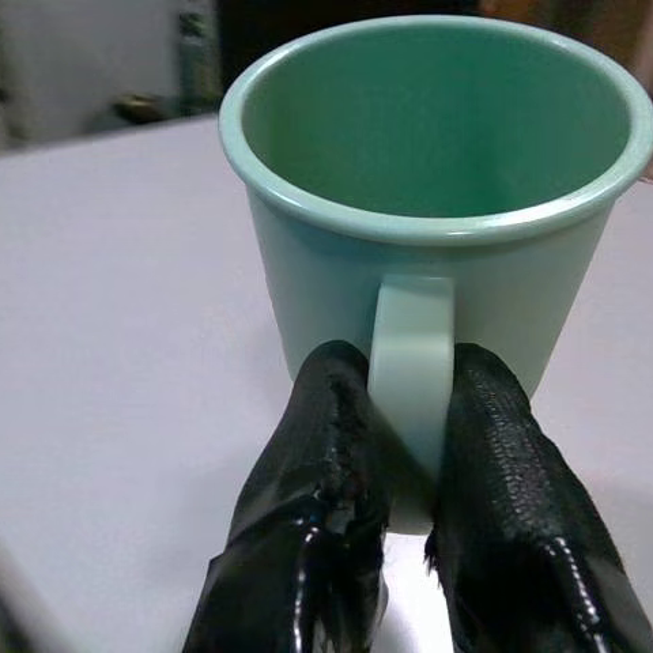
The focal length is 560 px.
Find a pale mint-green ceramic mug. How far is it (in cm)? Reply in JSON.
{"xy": [433, 163], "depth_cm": 15.5}
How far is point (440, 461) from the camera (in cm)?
7.7
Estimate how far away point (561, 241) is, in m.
0.087
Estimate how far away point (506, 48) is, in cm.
12.9
